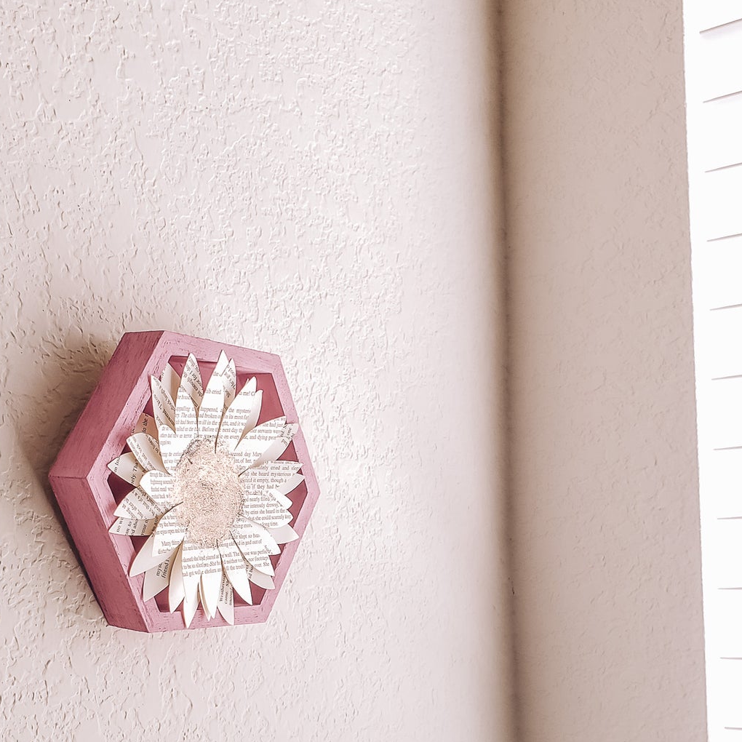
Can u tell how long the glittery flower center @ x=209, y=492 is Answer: 2.4in
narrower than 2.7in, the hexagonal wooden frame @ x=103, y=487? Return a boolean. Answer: False
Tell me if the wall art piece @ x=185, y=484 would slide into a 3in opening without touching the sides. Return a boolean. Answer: False
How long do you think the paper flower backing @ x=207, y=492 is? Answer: 6.0in
